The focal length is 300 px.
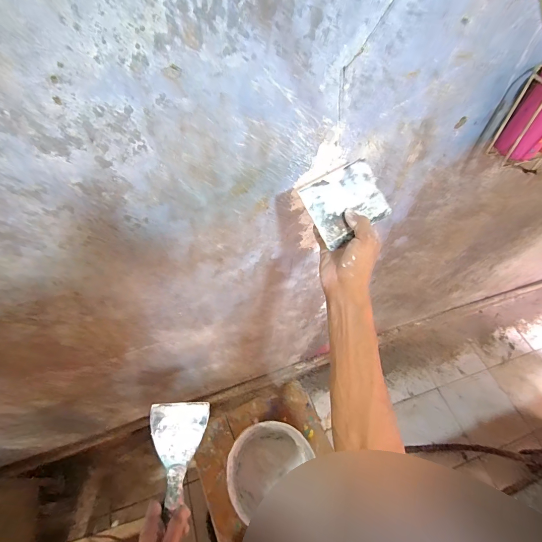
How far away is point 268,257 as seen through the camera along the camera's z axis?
0.606 meters

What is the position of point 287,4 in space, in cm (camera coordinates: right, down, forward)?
(1.6, -25.0, 28.6)

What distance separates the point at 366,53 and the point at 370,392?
386 millimetres

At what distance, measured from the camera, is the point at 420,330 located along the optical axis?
1.478 m

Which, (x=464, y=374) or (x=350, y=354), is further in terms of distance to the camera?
(x=464, y=374)

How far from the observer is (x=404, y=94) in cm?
41.0

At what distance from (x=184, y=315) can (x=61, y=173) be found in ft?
1.320

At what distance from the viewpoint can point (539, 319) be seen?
5.842ft

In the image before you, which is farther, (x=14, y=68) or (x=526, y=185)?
(x=526, y=185)

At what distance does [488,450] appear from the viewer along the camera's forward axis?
1172 millimetres

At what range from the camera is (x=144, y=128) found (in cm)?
33.3

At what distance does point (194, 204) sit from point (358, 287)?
0.845 feet

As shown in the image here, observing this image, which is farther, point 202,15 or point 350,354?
point 350,354

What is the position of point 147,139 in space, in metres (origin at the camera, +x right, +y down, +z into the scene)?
(-0.139, -0.148, 0.343)

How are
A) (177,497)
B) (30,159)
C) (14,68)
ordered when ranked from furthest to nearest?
1. (177,497)
2. (30,159)
3. (14,68)

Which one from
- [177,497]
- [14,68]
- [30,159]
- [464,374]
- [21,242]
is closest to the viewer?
[14,68]

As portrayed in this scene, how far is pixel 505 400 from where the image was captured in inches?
54.69

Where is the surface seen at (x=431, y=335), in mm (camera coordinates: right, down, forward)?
(820, 327, 1552)

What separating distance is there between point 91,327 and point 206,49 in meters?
0.559

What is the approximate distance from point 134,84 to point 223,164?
0.134 metres

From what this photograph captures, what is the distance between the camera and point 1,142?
0.979ft

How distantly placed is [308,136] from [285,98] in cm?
6.6

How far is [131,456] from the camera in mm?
1308
